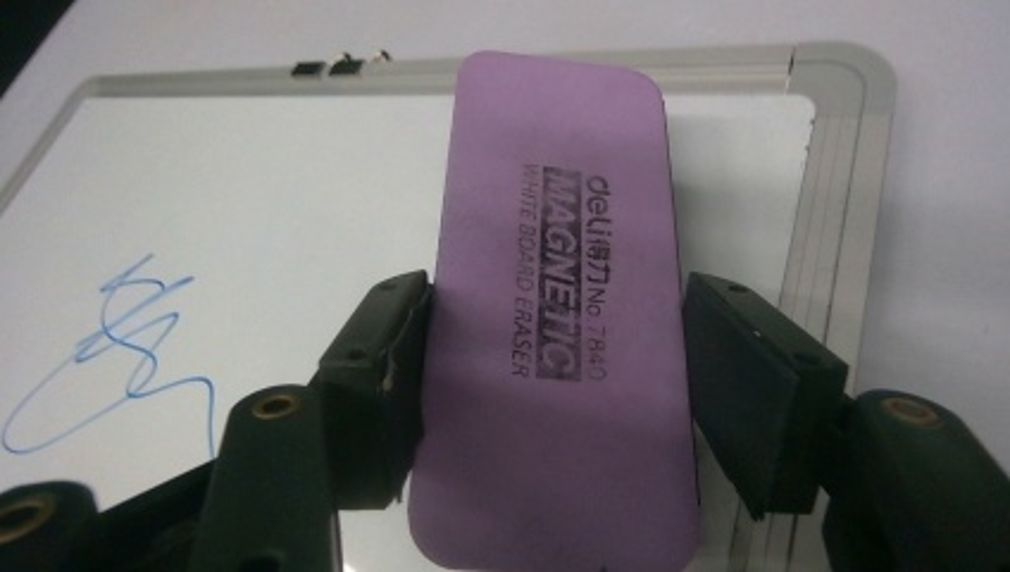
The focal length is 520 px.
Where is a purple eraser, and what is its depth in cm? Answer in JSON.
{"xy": [551, 485], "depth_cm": 8.3}
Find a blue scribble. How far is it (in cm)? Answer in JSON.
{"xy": [125, 327], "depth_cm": 22.1}
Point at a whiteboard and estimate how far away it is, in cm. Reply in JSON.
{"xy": [213, 215], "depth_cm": 22.9}
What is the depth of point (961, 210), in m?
0.125
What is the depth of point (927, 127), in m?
0.137
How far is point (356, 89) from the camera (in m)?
0.224
